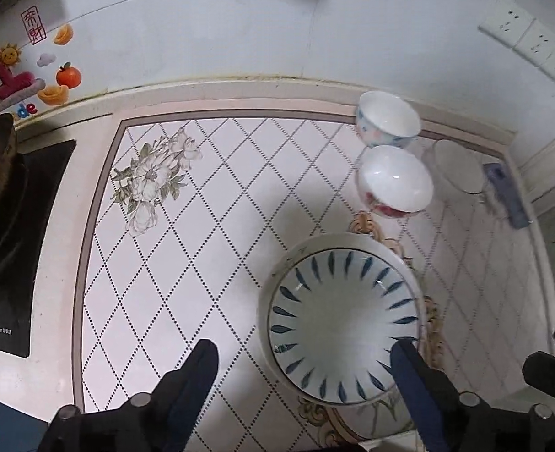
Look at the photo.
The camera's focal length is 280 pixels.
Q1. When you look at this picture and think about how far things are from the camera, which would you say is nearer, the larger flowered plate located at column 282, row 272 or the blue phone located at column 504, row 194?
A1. The larger flowered plate

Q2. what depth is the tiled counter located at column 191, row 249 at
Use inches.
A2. 14.4 inches

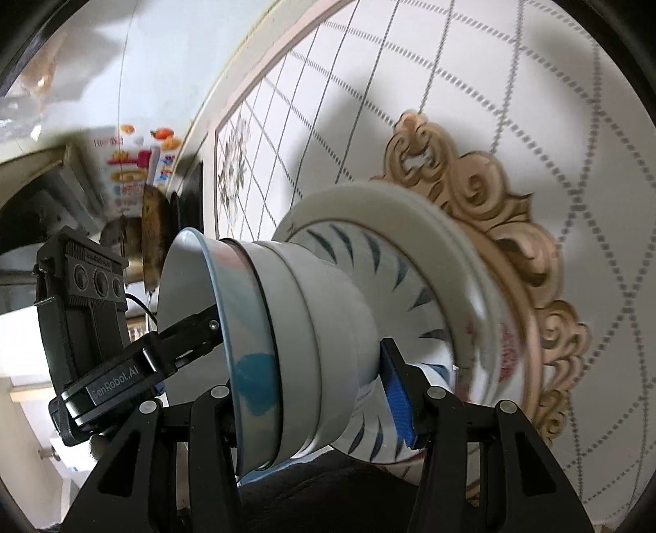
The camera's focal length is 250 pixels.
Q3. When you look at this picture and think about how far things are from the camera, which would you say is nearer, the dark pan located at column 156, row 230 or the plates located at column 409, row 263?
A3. The plates

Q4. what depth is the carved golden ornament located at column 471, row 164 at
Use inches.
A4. 4.7 inches

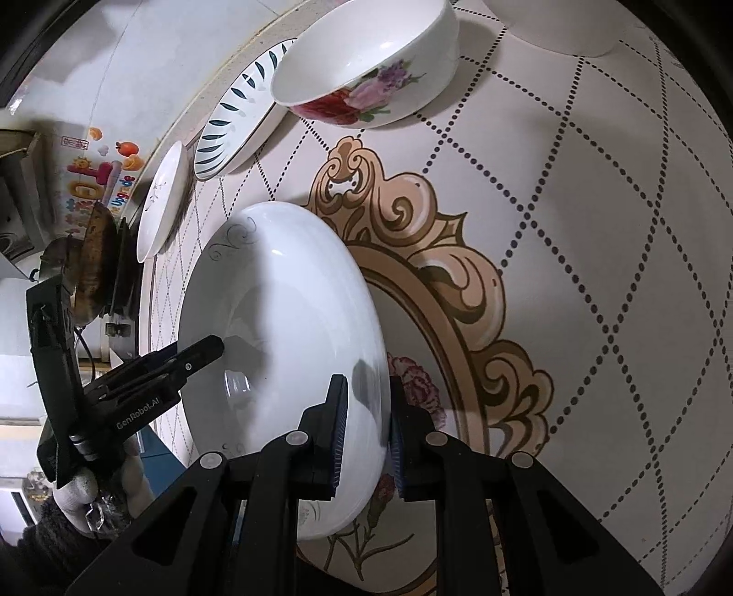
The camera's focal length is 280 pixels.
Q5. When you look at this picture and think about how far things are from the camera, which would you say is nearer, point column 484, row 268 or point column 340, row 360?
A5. Point column 484, row 268

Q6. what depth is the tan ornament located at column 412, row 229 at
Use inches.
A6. 5.3 inches

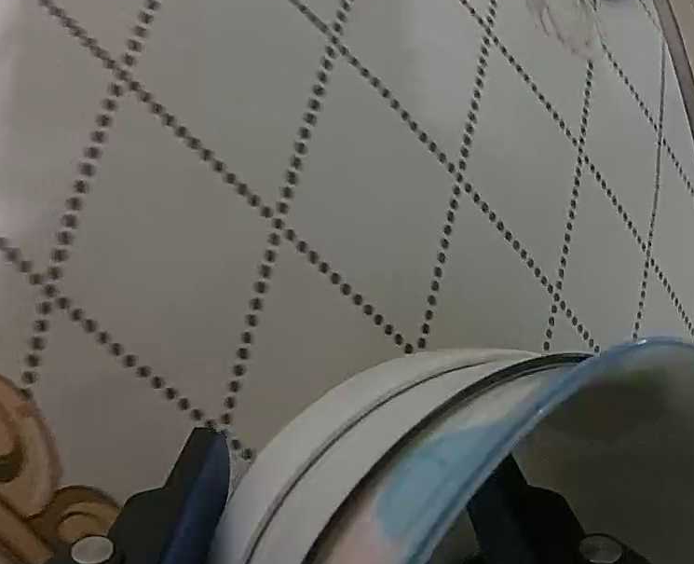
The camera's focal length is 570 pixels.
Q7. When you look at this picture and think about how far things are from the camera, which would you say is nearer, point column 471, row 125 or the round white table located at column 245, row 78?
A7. The round white table located at column 245, row 78

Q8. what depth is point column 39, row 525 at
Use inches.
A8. 5.1 inches

